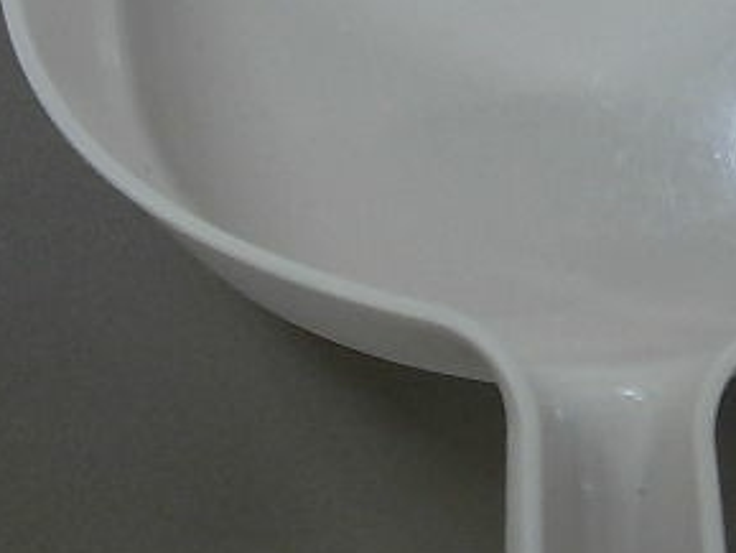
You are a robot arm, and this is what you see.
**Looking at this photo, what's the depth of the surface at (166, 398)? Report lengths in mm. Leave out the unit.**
265

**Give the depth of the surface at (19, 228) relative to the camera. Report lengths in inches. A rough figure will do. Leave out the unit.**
11

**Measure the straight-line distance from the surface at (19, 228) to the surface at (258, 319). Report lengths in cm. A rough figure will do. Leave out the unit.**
6

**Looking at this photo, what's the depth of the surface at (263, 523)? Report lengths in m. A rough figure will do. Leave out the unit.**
0.26

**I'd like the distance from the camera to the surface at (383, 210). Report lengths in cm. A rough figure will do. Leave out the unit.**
24

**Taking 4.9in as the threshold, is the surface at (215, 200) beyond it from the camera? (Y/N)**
Y

